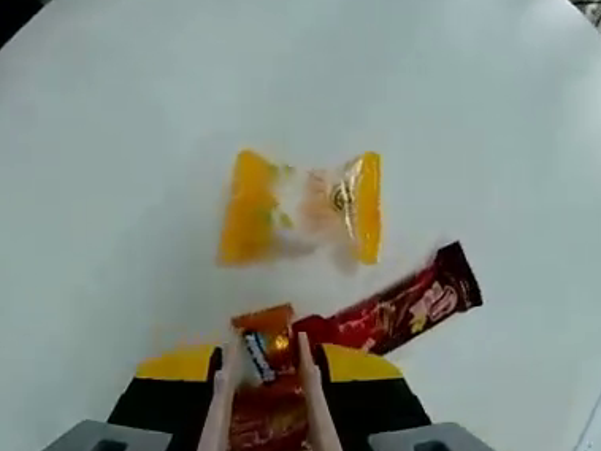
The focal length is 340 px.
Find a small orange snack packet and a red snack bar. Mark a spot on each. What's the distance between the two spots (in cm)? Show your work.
Small orange snack packet: at (286, 210), depth ≈ 14.3 cm
Red snack bar: at (381, 323), depth ≈ 13.6 cm
Gap across the image ≈ 6.6 cm
Depth gap = 14.3 - 13.6 = 0.7 cm
Straight-line distance = sqrt(gap across the image^2 + depth gap^2) = sqrt(6.6^2 + 0.7^2) = 6.6 cm
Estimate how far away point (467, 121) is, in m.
0.187
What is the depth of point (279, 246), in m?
0.150
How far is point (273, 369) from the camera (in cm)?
13.3
